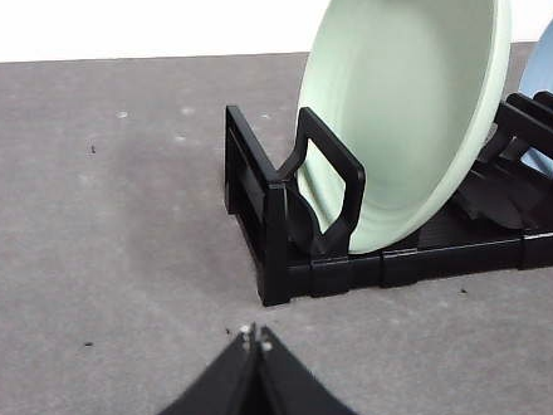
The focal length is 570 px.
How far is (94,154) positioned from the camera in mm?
482

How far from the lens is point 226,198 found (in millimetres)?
417

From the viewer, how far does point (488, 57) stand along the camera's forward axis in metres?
0.268

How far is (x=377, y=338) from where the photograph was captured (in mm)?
306

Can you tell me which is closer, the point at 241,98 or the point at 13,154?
the point at 13,154

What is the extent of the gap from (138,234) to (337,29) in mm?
198

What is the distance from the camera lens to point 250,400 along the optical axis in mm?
110

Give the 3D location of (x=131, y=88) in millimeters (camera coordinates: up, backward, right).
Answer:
(129, -623, -158)

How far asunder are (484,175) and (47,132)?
372mm

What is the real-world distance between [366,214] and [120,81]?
404mm

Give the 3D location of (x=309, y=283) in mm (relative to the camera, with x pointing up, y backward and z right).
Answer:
(-44, -331, 19)

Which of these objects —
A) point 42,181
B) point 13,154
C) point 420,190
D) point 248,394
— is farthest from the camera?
point 13,154

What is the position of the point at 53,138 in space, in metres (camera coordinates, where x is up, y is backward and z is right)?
(0.061, -0.503, -0.198)

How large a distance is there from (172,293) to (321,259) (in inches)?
3.49

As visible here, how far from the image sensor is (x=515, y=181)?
16.05 inches

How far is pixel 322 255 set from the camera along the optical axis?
0.330 m

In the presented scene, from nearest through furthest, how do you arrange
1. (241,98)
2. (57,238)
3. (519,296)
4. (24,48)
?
(519,296) → (57,238) → (241,98) → (24,48)

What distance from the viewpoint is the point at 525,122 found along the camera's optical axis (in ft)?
1.276

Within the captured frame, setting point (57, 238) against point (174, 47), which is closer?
point (57, 238)

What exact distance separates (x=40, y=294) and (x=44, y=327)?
0.029m

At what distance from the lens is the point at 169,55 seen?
0.736 meters

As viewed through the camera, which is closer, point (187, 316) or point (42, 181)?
point (187, 316)

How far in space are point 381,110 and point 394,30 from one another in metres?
0.050
